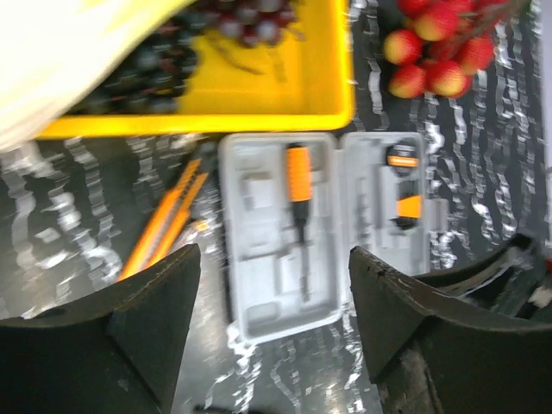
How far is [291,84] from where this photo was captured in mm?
345

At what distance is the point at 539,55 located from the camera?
52.6 centimetres

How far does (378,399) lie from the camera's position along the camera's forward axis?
10.7 cm

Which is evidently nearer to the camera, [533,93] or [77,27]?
[77,27]

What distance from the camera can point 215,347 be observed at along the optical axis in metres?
0.331

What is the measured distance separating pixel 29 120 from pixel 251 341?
248 mm

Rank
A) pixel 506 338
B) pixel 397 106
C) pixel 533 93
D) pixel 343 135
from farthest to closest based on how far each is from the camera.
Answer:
pixel 533 93
pixel 397 106
pixel 343 135
pixel 506 338

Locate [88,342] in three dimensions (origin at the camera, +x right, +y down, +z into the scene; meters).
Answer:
(-0.035, 0.025, 0.062)

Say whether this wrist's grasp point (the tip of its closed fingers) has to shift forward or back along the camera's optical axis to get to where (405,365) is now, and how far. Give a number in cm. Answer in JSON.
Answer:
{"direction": "back", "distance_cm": 6.5}

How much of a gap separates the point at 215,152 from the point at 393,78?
9.16 inches

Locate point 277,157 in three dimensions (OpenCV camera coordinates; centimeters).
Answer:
(0.0, -5.3, 34.1)

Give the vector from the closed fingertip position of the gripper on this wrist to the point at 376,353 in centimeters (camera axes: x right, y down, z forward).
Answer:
(3.4, 2.7, -4.0)

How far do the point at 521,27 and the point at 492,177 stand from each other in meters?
0.233

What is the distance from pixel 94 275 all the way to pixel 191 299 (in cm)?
19.1

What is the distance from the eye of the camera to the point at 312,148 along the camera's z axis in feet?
1.142

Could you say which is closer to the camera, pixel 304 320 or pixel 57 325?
pixel 57 325

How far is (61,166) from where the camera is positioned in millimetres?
267

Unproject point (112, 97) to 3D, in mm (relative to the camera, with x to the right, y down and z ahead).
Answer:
(-121, -82, 245)

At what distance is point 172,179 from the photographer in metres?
0.304

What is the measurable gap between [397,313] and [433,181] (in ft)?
1.309

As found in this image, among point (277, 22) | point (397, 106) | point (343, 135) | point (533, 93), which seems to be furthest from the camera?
point (533, 93)

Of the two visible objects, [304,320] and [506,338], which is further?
[304,320]

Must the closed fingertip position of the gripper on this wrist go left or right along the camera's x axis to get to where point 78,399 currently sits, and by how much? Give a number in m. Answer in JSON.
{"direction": "left", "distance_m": 0.036}

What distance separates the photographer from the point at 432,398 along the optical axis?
7.1 centimetres

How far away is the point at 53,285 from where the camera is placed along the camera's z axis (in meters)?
0.270

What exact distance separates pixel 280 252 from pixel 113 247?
6.11 inches

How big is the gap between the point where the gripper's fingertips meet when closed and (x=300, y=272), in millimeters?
203
